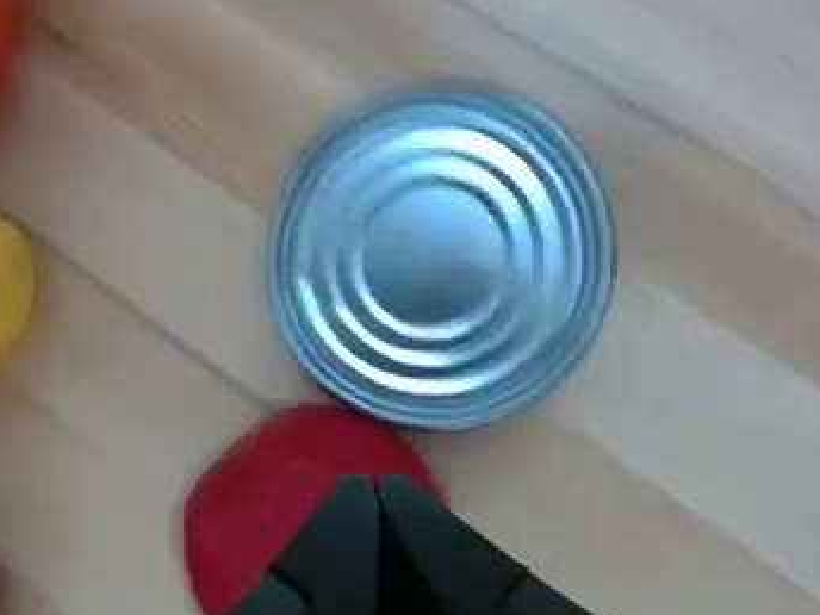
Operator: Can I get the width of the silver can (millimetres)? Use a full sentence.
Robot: Measured across, the silver can comes to 81 millimetres.
